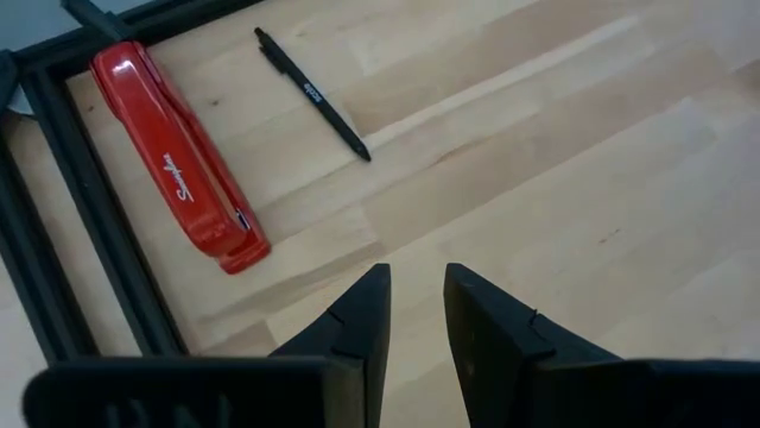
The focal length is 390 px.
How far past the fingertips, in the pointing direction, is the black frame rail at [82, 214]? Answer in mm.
About 164 mm, forward only.
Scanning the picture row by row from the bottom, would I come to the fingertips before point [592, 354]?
No.
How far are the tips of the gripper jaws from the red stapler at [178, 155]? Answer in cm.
Distance is 20.9 cm.
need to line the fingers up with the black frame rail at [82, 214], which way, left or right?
Easy: left.
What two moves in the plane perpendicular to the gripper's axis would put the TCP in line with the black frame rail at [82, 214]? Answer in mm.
It's 230 mm left and 37 mm down.
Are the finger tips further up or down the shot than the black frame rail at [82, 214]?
The finger tips are further down in the shot.
